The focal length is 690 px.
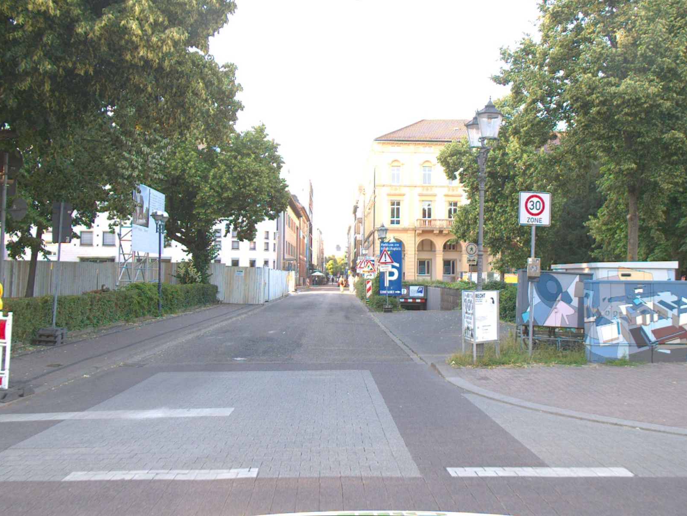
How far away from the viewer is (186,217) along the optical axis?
3595 centimetres

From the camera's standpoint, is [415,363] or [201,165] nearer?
[415,363]

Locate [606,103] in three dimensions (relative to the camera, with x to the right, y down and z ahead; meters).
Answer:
(8.43, -4.70, 22.03)

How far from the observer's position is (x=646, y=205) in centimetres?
2573

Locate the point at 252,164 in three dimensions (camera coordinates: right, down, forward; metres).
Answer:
(-4.54, -4.40, 34.51)

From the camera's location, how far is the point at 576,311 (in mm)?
13219

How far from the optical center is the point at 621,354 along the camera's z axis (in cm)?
1221

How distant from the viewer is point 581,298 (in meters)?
13.2

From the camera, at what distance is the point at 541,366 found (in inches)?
475

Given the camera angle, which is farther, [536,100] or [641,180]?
[641,180]

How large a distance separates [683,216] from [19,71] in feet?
113

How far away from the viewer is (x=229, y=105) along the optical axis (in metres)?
15.5

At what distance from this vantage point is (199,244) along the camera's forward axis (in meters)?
38.1

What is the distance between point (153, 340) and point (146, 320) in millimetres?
7068

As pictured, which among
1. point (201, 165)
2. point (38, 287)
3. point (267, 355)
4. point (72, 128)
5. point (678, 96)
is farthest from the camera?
point (38, 287)

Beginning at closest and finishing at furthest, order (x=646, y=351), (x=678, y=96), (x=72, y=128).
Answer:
1. (x=646, y=351)
2. (x=72, y=128)
3. (x=678, y=96)

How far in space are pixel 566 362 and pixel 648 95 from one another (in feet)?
40.2

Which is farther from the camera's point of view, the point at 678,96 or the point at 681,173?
the point at 678,96

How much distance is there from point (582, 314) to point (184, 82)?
8419mm

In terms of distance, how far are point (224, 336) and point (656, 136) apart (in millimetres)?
14872

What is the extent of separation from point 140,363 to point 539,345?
25.5 ft

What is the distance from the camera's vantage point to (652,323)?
12.3 meters

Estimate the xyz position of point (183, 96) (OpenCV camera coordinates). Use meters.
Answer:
(-2.90, -2.80, 12.65)
